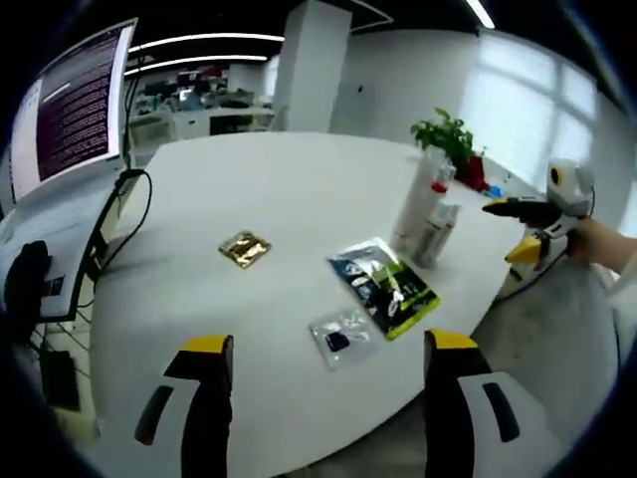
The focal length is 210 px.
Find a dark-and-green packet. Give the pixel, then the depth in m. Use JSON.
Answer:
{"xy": [383, 287], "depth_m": 0.289}

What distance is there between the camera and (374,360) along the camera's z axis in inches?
7.95

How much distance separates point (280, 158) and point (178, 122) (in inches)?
72.88

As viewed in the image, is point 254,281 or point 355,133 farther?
point 355,133

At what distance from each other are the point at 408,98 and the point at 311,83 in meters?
1.363

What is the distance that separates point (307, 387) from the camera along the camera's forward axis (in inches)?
6.66

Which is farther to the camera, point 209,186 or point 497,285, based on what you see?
point 209,186

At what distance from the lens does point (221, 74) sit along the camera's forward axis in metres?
3.602

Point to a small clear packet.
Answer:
[341, 337]

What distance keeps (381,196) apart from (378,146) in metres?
0.775

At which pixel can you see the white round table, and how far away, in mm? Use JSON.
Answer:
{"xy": [299, 188], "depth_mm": 502}

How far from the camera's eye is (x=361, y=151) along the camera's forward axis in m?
0.956

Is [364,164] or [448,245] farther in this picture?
[364,164]

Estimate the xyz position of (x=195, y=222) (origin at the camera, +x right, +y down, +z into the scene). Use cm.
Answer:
(-23.4, -2.8, 33.8)

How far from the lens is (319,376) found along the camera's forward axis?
7.13 inches

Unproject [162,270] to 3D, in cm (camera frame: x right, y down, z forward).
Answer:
(-23.4, 4.8, 24.1)

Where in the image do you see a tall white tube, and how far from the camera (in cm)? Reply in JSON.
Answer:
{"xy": [416, 204], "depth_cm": 31.2}

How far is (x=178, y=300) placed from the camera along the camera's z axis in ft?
0.701

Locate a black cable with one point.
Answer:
[150, 192]

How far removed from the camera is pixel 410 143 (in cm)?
253.1

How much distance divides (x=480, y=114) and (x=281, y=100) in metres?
2.653

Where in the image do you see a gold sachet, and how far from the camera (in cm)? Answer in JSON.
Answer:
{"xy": [243, 248], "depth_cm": 30.8}

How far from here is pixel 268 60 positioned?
3981mm
